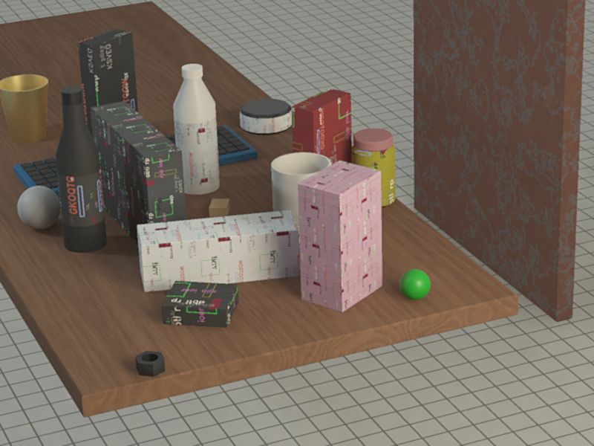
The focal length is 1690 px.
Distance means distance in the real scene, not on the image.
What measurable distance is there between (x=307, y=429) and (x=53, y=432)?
0.519 m

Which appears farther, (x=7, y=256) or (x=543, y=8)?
(x=543, y=8)

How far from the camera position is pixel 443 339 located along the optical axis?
378.9 cm

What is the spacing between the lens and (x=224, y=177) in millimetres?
2601

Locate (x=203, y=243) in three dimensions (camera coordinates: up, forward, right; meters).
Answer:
(-0.027, 2.235, -0.124)

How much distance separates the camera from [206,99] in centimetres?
249.6

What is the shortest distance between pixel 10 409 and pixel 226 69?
96.6 centimetres

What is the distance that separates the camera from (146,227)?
7.462 feet

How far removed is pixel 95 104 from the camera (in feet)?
8.885

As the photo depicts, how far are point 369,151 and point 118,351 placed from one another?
1.749 feet

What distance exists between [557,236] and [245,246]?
1645 mm

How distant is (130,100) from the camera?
108.47 inches

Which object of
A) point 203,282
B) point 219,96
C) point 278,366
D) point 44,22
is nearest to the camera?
point 278,366

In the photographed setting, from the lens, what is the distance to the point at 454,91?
13.424ft

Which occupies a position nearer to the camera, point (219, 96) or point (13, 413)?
point (219, 96)

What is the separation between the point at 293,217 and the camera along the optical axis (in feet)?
7.745

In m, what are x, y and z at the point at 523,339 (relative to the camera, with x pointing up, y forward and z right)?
(-0.259, 3.777, 0.506)
